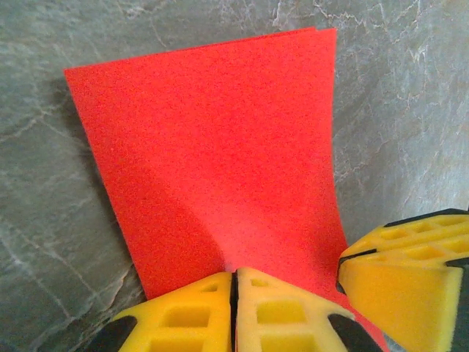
The gripper's vertical error to the sheet near (213, 146), expressed in its own frame, is 4.4 centimeters up.
Measured along the approach axis, the fingertips are short of the sheet near (213, 146) by 1.0 centimeters.
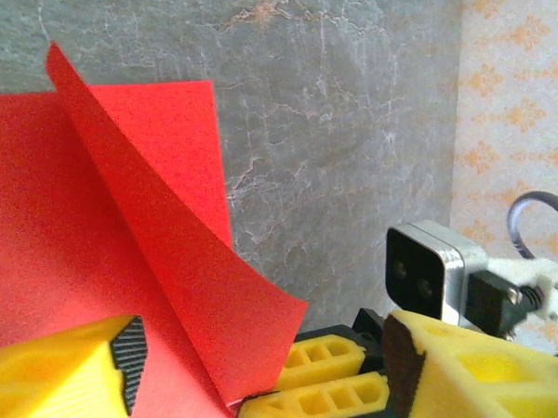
The gripper's vertical error to the paper near (103, 233), expressed in its own frame, is 1.2 centimeters up.
Measured along the approach axis, the fingertips are short of the paper near (103, 233) by 2.7 centimeters.
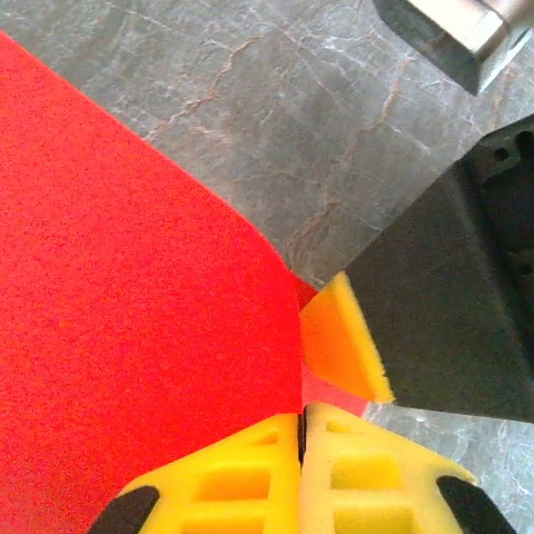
The gripper's vertical error to the paper near (99, 312), expressed in its own frame, is 1.1 centimeters up.
Measured along the approach axis, the fingertips are short of the paper near (99, 312) by 2.9 centimeters.
